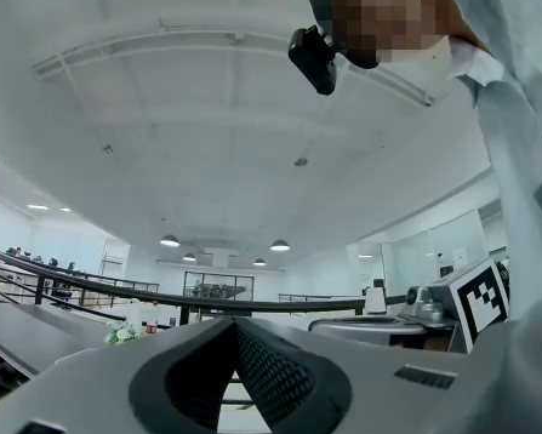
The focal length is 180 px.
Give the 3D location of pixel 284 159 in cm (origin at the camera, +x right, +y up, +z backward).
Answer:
(27.7, 113.3, -356.1)

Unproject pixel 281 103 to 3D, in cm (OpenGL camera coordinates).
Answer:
(19.9, 164.3, -245.8)

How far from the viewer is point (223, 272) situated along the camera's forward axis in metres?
6.577

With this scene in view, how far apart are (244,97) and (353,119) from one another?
66.67 inches

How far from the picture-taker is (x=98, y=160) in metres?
2.574

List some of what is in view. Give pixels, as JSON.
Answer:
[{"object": "potted flower", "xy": [120, 335]}]

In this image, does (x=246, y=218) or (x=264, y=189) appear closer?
(x=264, y=189)

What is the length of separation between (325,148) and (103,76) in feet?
12.301

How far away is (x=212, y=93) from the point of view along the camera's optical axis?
87.65 inches

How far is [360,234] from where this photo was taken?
3.652 m

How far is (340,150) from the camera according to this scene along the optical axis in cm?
333.0

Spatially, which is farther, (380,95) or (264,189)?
(264,189)

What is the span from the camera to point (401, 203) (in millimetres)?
2783

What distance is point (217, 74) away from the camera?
1969 mm

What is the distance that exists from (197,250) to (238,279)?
1953 mm

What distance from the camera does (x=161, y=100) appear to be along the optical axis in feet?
7.098

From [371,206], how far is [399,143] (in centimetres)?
122.6

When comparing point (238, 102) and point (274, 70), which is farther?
point (238, 102)
